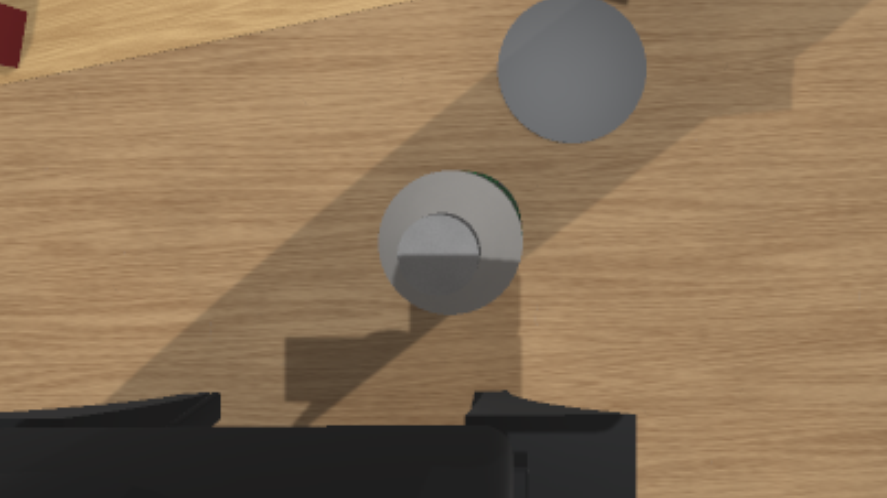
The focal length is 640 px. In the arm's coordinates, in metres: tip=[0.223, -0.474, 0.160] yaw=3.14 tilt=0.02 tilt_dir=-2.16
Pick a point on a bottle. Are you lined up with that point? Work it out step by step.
Bottle: pixel (451, 243)
Spot straight below the gripper: (423, 302)
Offset right in the picture: about 0.016 m
Offset up in the picture: about 0.028 m
Picture right, in the arm's axes = (cos(yaw), sin(yaw)) = (cos(3.14), sin(3.14)) = (-1.000, 0.002)
Picture up, in the arm's axes = (-sin(yaw), cos(yaw)) = (-0.002, -1.000)
Move = offset right * picture right + offset up * picture up = 0.016 * (-1.000, 0.002) + 0.028 * (-0.002, -1.000) = (-0.016, -0.028) m
Target = tip + move = (0.223, -0.474) + (-0.016, -0.028) = (0.207, -0.502) m
Length of the move = sqrt((-0.016)^2 + (-0.028)^2) = 0.032 m
Lined up (within 0.02 m)? 0.032 >= 0.02, so no
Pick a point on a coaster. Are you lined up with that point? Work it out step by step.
Coaster: pixel (572, 69)
Spot straight below the gripper: (423, 302)
Offset right in the picture: about 0.074 m
Offset up in the picture: about 0.114 m
Picture right, in the arm's axes = (cos(yaw), sin(yaw)) = (cos(3.14), sin(3.14)) = (-1.000, 0.002)
Picture up, in the arm's axes = (-sin(yaw), cos(yaw)) = (-0.002, -1.000)
Move = offset right * picture right + offset up * picture up = 0.074 * (-1.000, 0.002) + 0.114 * (-0.002, -1.000) = (-0.074, -0.114) m
Target = tip + move = (0.223, -0.474) + (-0.074, -0.114) = (0.149, -0.588) m
Length of the move = sqrt((-0.074)^2 + (-0.114)^2) = 0.136 m
Lined up (within 0.02 m)? 0.136 >= 0.02, so no
